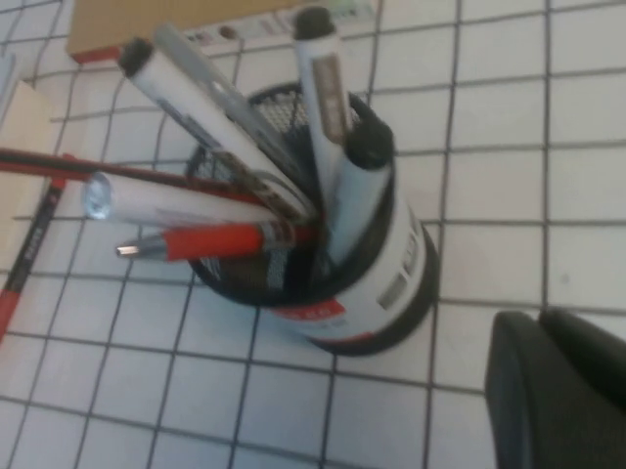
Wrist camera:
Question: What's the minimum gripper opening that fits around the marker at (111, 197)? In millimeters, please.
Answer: 14mm

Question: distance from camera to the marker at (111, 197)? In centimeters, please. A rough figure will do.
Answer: 19cm

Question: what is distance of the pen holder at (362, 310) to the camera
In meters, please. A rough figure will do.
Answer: 0.24m

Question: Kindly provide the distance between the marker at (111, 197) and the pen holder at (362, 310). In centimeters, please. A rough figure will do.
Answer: 11cm

